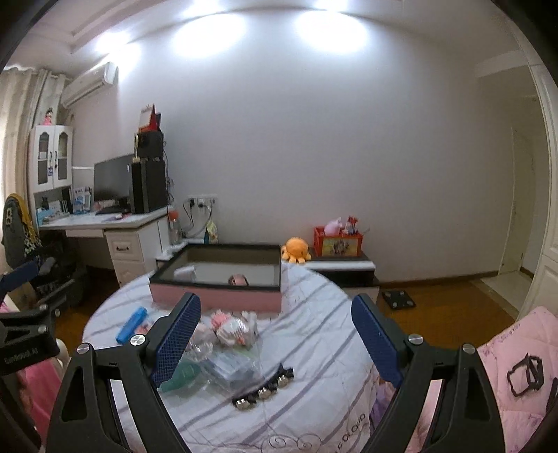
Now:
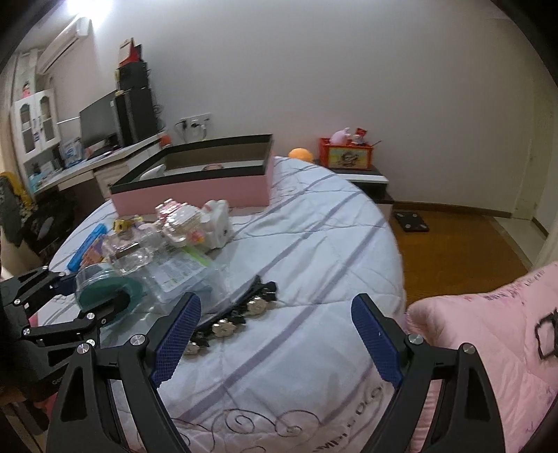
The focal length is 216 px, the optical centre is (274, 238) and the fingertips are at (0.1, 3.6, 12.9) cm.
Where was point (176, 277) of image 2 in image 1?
[233, 365]
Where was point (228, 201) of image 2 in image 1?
[256, 311]
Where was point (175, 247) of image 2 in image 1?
[226, 345]
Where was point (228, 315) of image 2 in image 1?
[266, 386]
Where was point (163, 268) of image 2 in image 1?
[221, 359]
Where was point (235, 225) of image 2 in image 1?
[259, 327]
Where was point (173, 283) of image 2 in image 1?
[232, 369]
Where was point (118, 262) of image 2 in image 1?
[189, 353]
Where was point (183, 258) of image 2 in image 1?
[233, 352]
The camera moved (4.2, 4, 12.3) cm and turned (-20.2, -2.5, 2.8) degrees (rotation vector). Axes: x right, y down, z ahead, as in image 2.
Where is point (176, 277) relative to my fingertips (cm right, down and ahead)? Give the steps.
In image 1: (233, 365)
Lens distortion: large, but it mostly cancels out here
Corrected for the turn = (233, 365) rotated by (20.2, 2.5, -2.8) degrees = (251, 278)
Parallax in x = 251 - 176 = 75 px
Pixels from centre = 251 - 274 = -23 px
Depth = (focal length * move right - pixels from centre * move ahead) / parallax = (216 * 4.2 - (-23) * 12.3) / 75 = (907.2 - (-282.9)) / 75 = 1190.1 / 75 = 15.9 cm
Right of the camera: about -7.8 cm
Down from the camera: about 3.1 cm
Offset = (right, down, depth) - fingertips = (-7.8, 3.1, 15.9) - (0.1, 3.6, 12.9) = (-7.9, -0.5, 3.0) cm
Between the fingers? no
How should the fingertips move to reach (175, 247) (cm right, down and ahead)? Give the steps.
In image 1: (226, 345)
Lens distortion: large, but it mostly cancels out here
Corrected for the turn = (226, 345) rotated by (20.2, 2.5, -2.8) degrees = (243, 263)
Parallax in x = 243 - 175 = 68 px
Pixels from centre = 243 - 274 = -31 px
Depth = (focal length * move right - pixels from centre * move ahead) / parallax = (216 * 4.2 - (-31) * 12.3) / 68 = (907.2 - (-381.3)) / 68 = 1288.5 / 68 = 18.9 cm
Right of the camera: about -9.4 cm
Down from the camera: about 0.8 cm
Offset = (right, down, depth) - fingertips = (-9.4, 0.8, 18.9) - (0.1, 3.6, 12.9) = (-9.5, -2.8, 6.0) cm
Between the fingers? no
